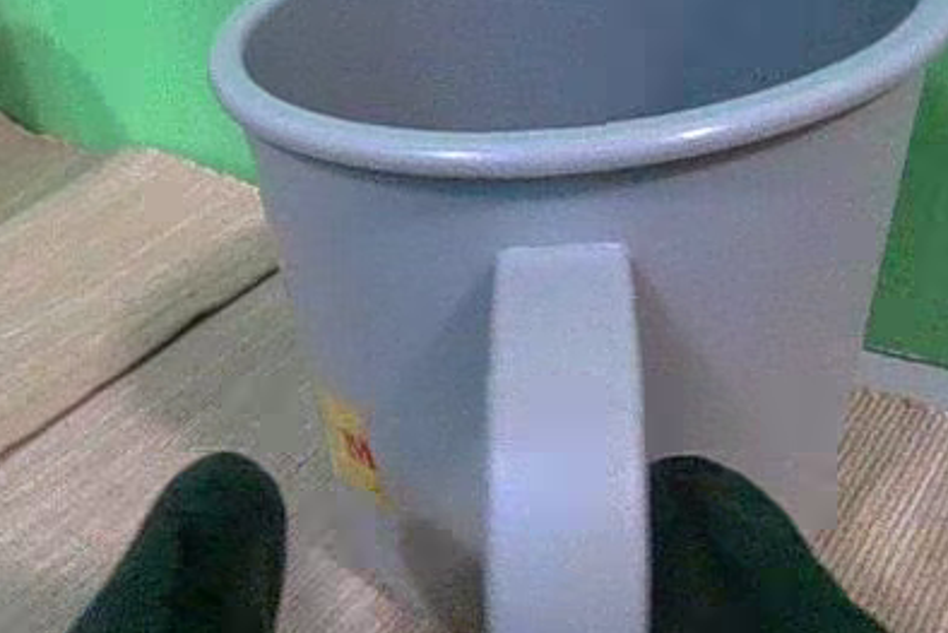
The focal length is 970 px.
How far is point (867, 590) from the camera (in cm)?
14.8
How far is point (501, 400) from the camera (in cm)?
8.0
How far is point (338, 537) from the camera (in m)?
0.173
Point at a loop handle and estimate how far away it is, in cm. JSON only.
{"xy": [590, 270], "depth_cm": 9.3}
